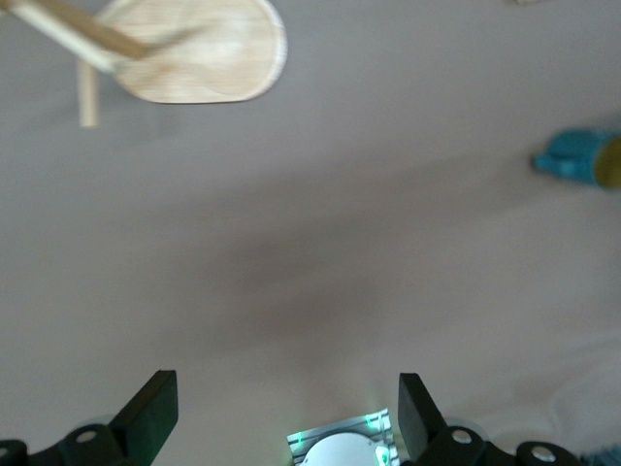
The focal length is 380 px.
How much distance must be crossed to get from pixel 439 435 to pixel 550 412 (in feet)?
2.746

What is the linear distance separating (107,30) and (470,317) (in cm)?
65.2

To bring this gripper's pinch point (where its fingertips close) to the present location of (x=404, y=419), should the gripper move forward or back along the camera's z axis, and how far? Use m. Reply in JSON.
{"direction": "back", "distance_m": 0.023}

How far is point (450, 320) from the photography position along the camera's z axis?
651mm

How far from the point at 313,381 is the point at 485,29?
602 millimetres

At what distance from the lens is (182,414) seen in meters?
0.649

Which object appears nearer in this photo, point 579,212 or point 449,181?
point 449,181

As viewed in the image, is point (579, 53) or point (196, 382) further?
point (196, 382)

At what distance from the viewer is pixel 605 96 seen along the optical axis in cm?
55.5

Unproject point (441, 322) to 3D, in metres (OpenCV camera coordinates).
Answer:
(0.223, 0.149, 0.650)

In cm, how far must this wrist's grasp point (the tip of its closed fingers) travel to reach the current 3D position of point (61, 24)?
25.7

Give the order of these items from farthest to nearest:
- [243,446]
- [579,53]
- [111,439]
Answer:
[243,446], [579,53], [111,439]

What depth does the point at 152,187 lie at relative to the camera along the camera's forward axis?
1.708 ft

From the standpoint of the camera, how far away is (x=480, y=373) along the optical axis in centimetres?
69.7

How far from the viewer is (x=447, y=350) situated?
2.203 ft

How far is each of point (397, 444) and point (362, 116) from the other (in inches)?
24.27

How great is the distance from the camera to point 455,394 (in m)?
0.707

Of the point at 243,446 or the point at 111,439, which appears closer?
the point at 111,439

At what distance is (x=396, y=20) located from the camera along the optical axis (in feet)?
1.601

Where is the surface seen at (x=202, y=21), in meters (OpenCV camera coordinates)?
(-0.137, -0.264, 0.458)

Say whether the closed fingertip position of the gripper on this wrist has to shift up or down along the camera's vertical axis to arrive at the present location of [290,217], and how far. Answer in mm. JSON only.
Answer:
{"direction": "up", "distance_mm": 91}

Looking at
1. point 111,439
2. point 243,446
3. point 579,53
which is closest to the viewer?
point 111,439

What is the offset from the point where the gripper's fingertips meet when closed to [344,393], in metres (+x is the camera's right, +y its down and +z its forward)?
(0.067, 0.220, 0.511)

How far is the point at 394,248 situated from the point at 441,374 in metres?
0.275

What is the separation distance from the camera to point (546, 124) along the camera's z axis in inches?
21.98

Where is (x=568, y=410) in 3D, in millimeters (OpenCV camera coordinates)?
(516, 351, 756)

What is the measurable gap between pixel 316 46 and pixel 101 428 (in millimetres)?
490
